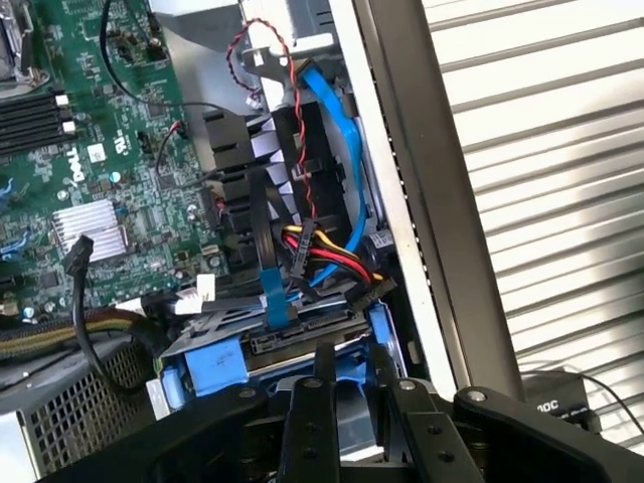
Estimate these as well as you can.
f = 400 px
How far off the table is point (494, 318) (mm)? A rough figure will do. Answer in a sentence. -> Its height is 181 mm.
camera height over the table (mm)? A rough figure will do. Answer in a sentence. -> It's 364 mm up.
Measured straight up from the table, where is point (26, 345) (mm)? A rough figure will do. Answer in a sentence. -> Its height is 118 mm.
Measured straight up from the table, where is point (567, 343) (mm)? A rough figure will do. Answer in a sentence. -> It's 0 mm up.
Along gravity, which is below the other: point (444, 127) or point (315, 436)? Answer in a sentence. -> Point (444, 127) is lower.
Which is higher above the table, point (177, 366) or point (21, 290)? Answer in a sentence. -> Point (177, 366) is higher.
